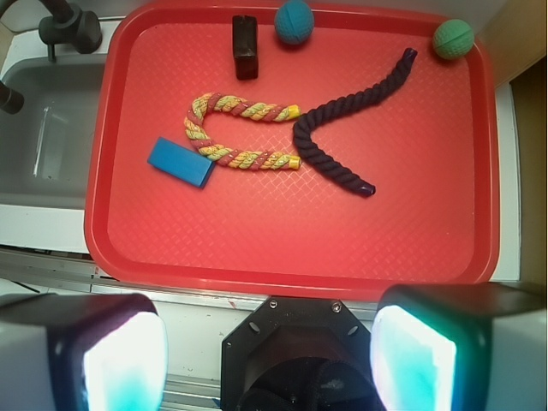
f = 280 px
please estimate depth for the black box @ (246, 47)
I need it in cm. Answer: 26 cm
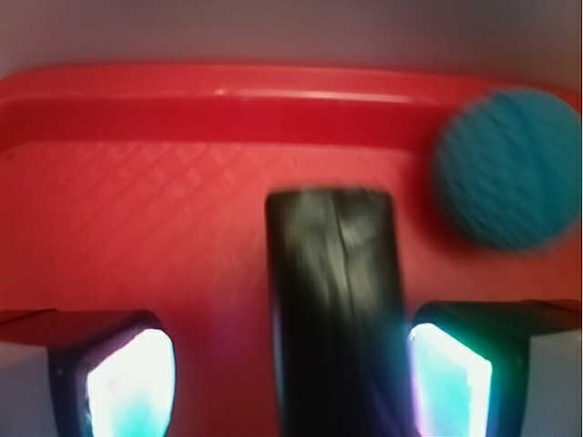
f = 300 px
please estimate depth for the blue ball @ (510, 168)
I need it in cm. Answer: 7 cm
